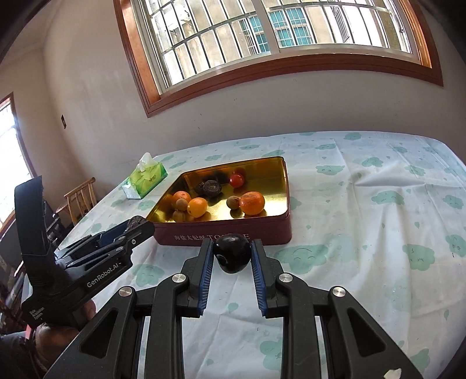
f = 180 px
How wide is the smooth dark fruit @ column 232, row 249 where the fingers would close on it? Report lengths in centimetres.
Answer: 2.3 centimetres
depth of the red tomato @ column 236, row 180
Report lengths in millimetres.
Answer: 372 millimetres
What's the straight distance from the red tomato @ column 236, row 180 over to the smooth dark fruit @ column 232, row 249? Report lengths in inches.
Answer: 10.7 inches
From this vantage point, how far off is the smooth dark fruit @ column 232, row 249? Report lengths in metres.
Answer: 0.108 metres
